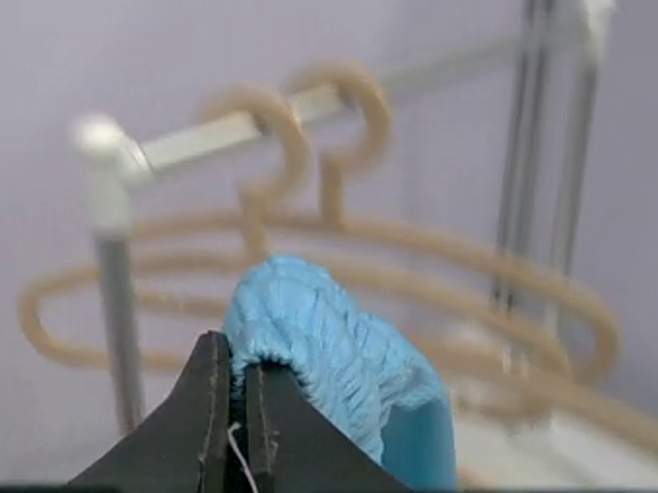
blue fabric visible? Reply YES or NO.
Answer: YES
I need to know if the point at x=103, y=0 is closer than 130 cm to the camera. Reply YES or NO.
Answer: YES
